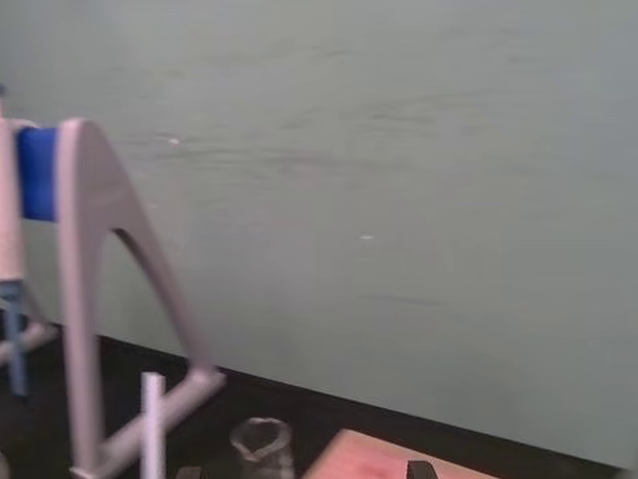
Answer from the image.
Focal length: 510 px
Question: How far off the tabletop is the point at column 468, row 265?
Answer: 3.4cm

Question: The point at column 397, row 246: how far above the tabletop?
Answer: 5.1cm

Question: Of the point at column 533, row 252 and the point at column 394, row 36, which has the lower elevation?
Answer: The point at column 533, row 252

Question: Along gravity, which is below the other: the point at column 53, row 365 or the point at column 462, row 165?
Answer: The point at column 53, row 365

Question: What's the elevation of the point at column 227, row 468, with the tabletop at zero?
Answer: 0.0cm

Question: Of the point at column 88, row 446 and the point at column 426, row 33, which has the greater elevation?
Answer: The point at column 426, row 33

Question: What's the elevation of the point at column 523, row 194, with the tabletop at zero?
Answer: 12.6cm

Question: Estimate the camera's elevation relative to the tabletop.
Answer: 29.5cm

